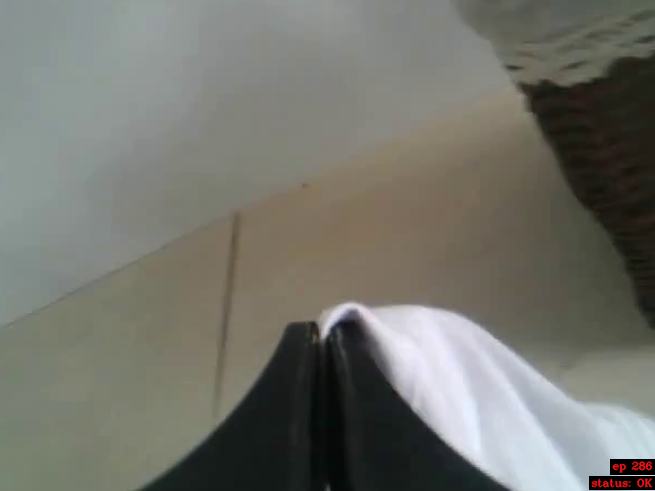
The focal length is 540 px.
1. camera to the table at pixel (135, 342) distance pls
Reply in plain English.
Roughly 30.9 inches from the viewpoint.
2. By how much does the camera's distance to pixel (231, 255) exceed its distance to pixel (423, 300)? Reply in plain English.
Roughly 8.2 inches.
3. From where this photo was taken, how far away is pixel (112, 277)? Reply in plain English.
Estimated at 35.6 inches.
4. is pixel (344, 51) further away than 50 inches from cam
no
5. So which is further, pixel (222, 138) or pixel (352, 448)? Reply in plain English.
Farther: pixel (222, 138)
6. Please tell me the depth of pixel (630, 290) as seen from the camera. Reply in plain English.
That's 17.7 inches.
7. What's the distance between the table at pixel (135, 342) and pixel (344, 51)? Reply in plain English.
approx 19.7 inches
